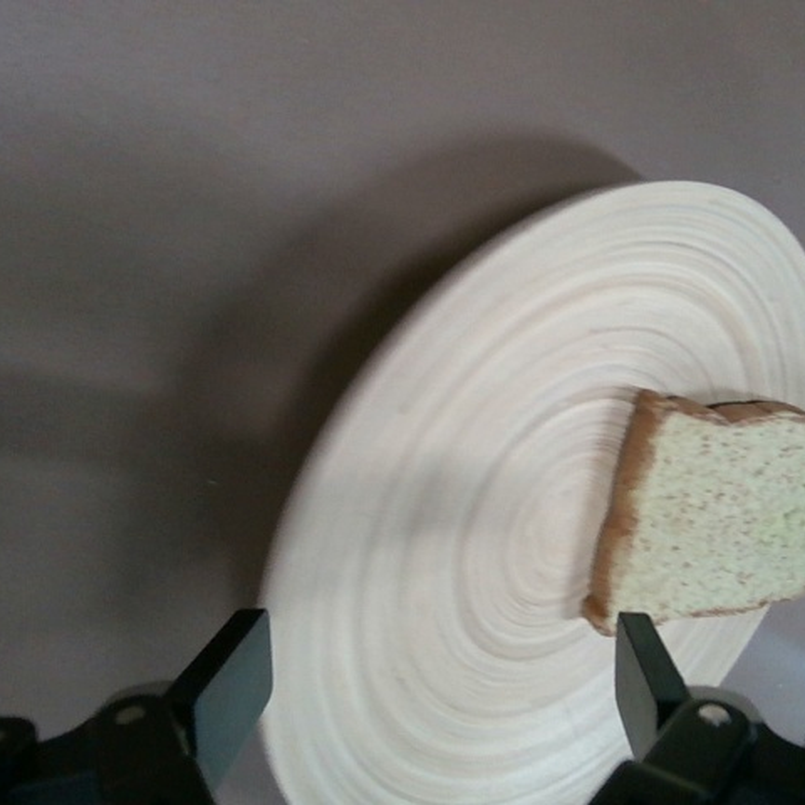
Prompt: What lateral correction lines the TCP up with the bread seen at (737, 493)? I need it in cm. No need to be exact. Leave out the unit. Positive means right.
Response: +13

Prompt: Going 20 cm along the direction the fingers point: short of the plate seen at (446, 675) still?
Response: No.

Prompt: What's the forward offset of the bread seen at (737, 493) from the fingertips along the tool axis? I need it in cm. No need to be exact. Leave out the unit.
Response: 15

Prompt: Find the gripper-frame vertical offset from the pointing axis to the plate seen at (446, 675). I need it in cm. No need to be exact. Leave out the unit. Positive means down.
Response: +6

